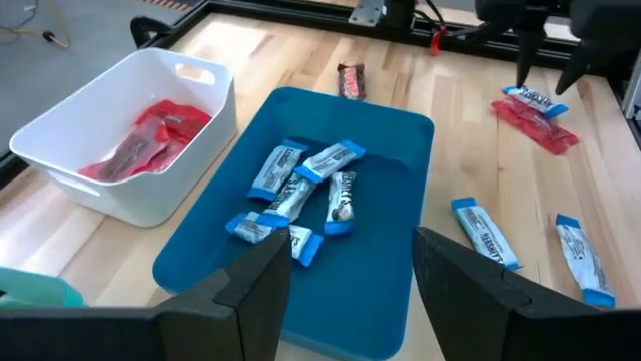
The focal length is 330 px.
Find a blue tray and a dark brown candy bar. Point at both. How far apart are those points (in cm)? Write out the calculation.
Blue tray: at (346, 316), depth ≈ 28.1 cm
Dark brown candy bar: at (351, 73), depth ≈ 48.6 cm
Offset in the image plane ≈ 28.1 cm
Depth offset = 48.6 - 28.1 = 20.5 cm
Distance = √(offset in the image plane² + depth offset²) = √(28.1² + 20.5²) = 34.8 cm
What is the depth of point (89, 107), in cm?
35.3
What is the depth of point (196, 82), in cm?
41.2
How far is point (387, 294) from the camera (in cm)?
29.3
